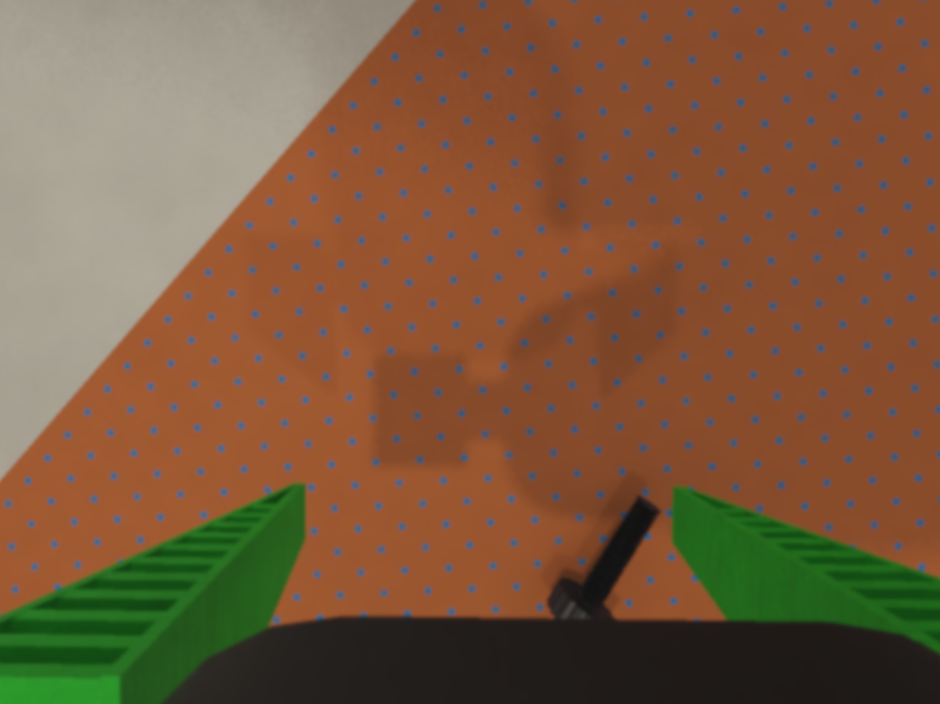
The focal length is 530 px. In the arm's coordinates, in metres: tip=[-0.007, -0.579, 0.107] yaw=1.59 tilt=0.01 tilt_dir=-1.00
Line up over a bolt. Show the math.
Bolt: pixel (605, 570)
Where the gripper would land: (474, 440)
Error right in the image ≈ 0.037 m
Error up in the image ≈ -0.034 m
Image right, in the arm's axes = (cos(yaw), sin(yaw)) = (cos(1.59), sin(1.59)) = (-0.019, 1.000)
Image up, in the arm's axes = (-sin(yaw), cos(yaw)) = (-1.000, -0.019)
Move = error right × image right + error up × image up = 0.037 × (-0.019, 1.000) + (-0.034) × (-1.000, -0.019) = (0.033, 0.038) m
New position = tip + move = (-0.007, -0.579) + (0.033, 0.038) = (0.026, -0.541) m
Length of the move = √(0.033² + 0.038²) = 0.050 m
Lined up to begin with (within 0.02 m)? 0.050 ≥ 0.02, so no
